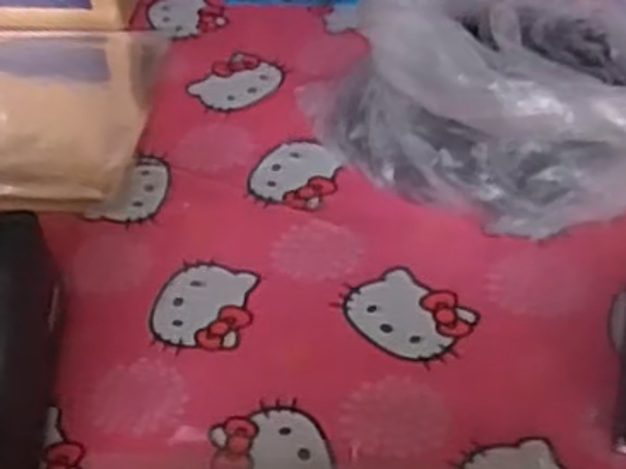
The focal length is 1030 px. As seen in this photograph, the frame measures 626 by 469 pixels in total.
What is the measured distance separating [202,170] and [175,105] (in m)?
0.102

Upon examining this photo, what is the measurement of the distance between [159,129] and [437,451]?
0.406 meters

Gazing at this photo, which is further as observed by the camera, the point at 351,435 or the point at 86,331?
the point at 86,331

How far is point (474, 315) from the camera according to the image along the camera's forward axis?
739 millimetres

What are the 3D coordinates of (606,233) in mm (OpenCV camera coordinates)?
(219, -1, 790)

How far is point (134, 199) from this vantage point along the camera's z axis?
84.5 centimetres

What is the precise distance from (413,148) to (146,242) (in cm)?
22.2

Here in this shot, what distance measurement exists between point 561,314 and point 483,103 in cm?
15.8

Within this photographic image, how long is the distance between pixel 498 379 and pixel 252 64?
1.378 ft

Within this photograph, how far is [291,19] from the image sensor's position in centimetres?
103.5

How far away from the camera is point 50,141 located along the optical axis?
1050 mm

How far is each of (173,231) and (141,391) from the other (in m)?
0.158

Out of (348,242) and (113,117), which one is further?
(113,117)

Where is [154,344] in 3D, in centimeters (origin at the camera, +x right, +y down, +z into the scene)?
(-11.3, 7.9, 73.6)

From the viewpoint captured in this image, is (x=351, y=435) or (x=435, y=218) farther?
(x=435, y=218)

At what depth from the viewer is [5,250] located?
681mm

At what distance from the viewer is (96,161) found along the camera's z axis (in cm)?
107.0

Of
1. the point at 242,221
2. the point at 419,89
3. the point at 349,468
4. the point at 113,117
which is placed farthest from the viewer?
the point at 113,117

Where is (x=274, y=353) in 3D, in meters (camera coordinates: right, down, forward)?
(-0.027, 0.083, 0.727)

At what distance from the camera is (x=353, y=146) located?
831 mm

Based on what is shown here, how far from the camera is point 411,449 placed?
26.14 inches

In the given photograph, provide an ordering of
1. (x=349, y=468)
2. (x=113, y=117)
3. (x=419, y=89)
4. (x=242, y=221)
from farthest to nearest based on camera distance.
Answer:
(x=113, y=117) > (x=242, y=221) > (x=419, y=89) > (x=349, y=468)

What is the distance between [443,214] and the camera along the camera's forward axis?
0.813 meters
